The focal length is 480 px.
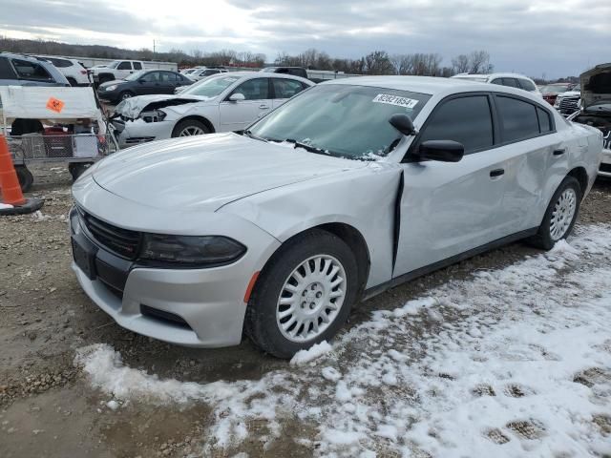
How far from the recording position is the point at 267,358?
2.81 meters

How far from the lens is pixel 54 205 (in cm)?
569

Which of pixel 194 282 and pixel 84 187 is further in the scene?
pixel 84 187

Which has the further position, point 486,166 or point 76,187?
point 486,166

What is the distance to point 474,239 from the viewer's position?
12.2 feet

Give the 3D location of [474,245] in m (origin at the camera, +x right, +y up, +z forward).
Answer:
(1.32, -0.13, 3.77)

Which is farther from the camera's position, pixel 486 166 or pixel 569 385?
pixel 486 166

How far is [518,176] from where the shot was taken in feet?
12.8

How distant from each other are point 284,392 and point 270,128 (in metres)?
2.11

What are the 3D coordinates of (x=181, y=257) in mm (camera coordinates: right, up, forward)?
(-601, -137, 2332)

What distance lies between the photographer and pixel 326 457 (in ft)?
6.97

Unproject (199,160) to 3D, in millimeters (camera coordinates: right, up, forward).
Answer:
(-672, 431, 3031)

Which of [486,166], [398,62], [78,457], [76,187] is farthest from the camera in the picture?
[398,62]

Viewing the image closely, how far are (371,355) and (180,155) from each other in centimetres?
177

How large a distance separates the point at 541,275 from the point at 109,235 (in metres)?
3.54

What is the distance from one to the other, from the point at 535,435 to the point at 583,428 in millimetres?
271

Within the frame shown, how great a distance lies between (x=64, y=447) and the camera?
2.14 metres

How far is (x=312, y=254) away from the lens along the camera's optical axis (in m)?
2.63

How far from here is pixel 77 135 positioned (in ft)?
21.1

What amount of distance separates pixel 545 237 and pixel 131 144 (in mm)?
6494

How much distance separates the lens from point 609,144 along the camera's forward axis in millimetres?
7324

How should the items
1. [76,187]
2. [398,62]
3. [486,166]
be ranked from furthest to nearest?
[398,62]
[486,166]
[76,187]

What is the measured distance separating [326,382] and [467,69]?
76.9 m
